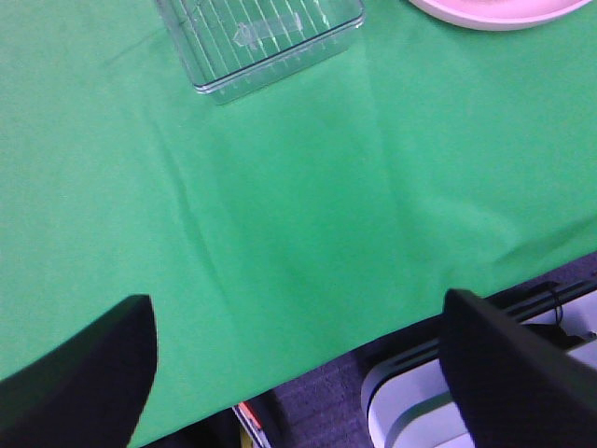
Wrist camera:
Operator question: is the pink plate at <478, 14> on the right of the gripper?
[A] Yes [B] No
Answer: A
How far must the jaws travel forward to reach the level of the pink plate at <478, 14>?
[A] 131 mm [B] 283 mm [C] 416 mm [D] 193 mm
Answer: B
